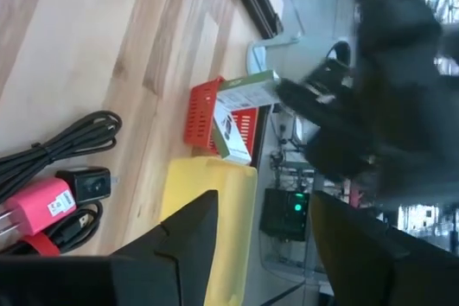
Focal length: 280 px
The box @ (246, 92) lies roughly 0.330 m from the fingertips.
Measured left/right from the fingertips, the red-pink plug sits 0.171 m to the left.
Laterally, the red strap @ (39, 240) lies away from the gripper tips by 0.180 m to the left.
The vertical component of the red-pink plug's offset from the gripper axis, in the wrist image, is 0.063 m down.
Moving straight along its axis, the tool tip reaches the level of the red-pink plug after 0.101 m.
The axial distance from the jaws to the red strap @ (39, 240) is 0.097 m.
